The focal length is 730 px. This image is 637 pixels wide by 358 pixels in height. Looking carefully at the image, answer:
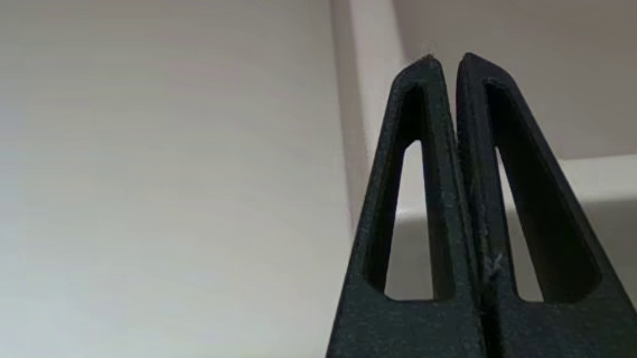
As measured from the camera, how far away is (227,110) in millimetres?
302

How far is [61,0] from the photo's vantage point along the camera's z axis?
0.375m

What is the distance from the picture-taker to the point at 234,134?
292 millimetres

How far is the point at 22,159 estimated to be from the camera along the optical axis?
0.291 meters

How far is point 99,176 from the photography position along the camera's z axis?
0.923 feet

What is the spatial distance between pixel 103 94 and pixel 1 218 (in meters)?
0.073

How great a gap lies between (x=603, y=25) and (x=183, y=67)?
26.3 cm

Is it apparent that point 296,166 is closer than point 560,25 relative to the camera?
Yes

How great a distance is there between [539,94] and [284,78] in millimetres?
138

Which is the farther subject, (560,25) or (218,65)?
(560,25)

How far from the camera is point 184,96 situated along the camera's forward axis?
31.2 cm

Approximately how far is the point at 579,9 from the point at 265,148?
0.260 m

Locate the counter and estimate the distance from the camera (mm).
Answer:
(37, 125), 304 mm

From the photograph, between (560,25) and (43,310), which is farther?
(560,25)

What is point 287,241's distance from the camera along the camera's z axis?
25.1 cm

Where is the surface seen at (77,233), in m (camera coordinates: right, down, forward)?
(-0.083, 0.018, 0.262)

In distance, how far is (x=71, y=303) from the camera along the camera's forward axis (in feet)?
0.786

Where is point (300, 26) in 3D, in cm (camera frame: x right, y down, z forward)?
(-0.8, -7.3, 34.4)
